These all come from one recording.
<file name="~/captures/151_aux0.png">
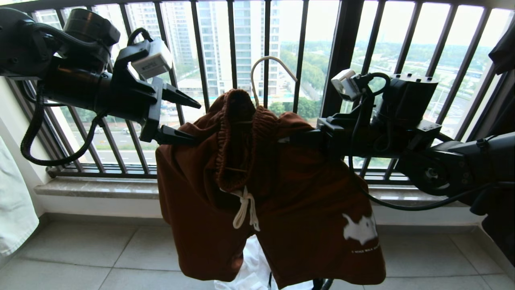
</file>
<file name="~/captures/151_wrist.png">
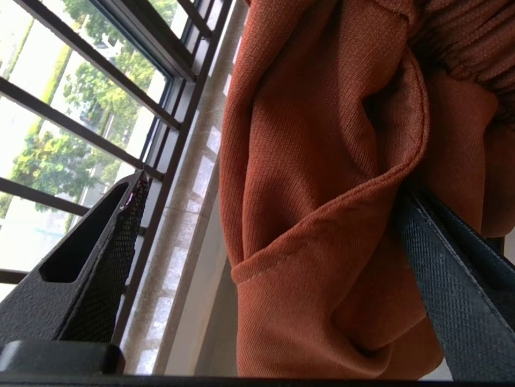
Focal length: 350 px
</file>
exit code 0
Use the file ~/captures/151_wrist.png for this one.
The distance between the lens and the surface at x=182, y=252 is 33.4in.
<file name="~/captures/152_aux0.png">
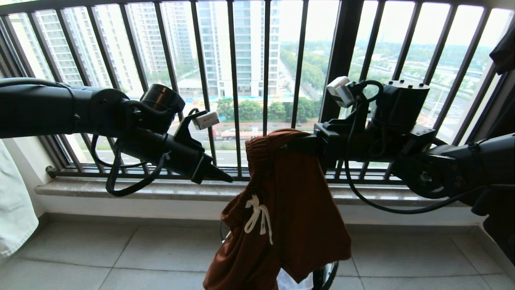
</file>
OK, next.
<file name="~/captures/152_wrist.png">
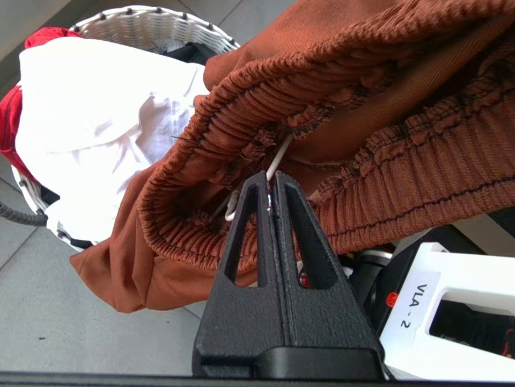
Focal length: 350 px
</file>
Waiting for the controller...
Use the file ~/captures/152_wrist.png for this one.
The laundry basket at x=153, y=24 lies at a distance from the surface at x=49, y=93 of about 7.5in.
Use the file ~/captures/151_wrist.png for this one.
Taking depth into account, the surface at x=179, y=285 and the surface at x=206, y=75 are 20.9in apart.
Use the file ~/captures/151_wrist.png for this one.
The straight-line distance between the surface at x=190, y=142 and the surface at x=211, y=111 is 3.9in.
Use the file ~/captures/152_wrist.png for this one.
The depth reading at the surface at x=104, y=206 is 16.6in.
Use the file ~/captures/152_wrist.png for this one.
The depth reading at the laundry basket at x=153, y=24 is 19.3in.
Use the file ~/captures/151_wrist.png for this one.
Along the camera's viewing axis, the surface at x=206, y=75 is 35.0in out.
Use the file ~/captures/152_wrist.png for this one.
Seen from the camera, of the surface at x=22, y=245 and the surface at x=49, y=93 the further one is the surface at x=22, y=245.
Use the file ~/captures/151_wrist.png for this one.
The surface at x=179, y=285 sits 32.6in from the camera.
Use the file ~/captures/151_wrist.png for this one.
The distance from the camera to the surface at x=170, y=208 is 33.3in.
